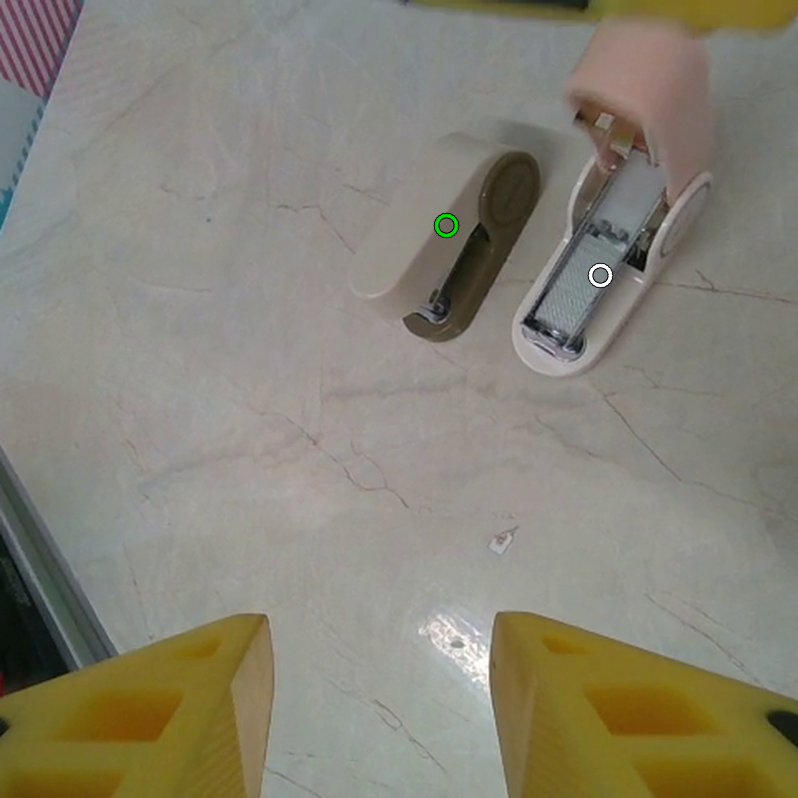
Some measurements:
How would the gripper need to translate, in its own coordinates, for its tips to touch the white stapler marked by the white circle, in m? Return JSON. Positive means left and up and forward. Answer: {"left_m": -0.061, "up_m": 0.025, "forward_m": 0.107}
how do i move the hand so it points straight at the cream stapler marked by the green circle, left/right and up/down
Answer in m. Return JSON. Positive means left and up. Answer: {"left_m": -0.021, "up_m": 0.034}
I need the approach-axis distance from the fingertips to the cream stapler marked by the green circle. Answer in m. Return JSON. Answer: {"result_m": 0.129}
